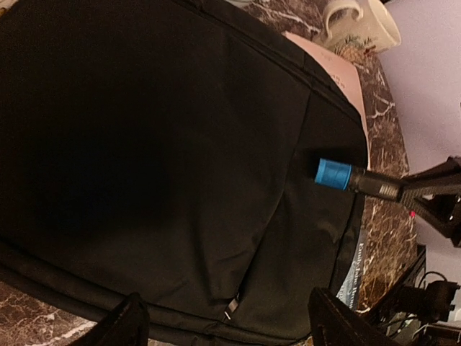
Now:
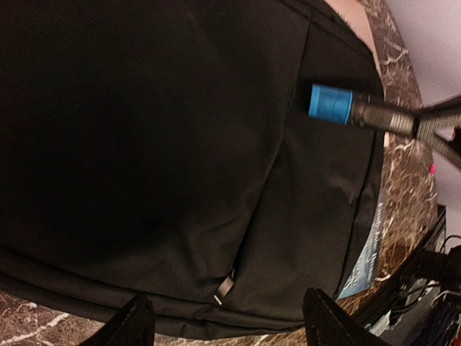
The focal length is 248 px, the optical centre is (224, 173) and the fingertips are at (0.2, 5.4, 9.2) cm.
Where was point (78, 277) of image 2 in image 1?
[111, 292]
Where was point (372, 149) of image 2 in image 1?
[354, 200]
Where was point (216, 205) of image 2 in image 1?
[230, 240]
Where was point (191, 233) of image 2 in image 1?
[210, 261]
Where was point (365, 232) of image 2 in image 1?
[346, 267]
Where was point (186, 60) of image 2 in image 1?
[214, 124]
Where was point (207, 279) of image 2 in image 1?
[218, 299]
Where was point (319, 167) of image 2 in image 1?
[310, 213]
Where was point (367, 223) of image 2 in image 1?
[348, 260]
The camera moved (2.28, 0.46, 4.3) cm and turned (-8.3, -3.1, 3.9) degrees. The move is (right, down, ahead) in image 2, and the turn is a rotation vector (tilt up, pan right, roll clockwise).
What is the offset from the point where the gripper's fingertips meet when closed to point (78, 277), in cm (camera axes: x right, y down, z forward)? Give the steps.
In image 1: (111, 292)
Lens distortion: too large to triangulate
Depth by eye ≈ 12.3 cm
Right of the camera ≈ -8.8 cm
Down from the camera ≈ 6.2 cm
From the fingertips = (right, down, depth) − fingertips = (-8.8, 6.2, 12.3) − (0.2, 5.4, 9.2) = (-9.0, 0.8, 3.1) cm
Would closing now pinch that exact spot? no
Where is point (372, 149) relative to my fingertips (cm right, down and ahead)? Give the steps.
In image 1: (354, 200)
Lens distortion: too large to triangulate
Depth by eye ≈ 20.8 cm
Right of the camera ≈ 14.3 cm
Down from the camera ≈ -2.3 cm
From the fingertips = (right, down, depth) − fingertips = (14.3, -2.3, 20.8) − (0.2, 5.4, 9.2) = (14.1, -7.7, 11.6) cm
Would closing now pinch that exact spot? no
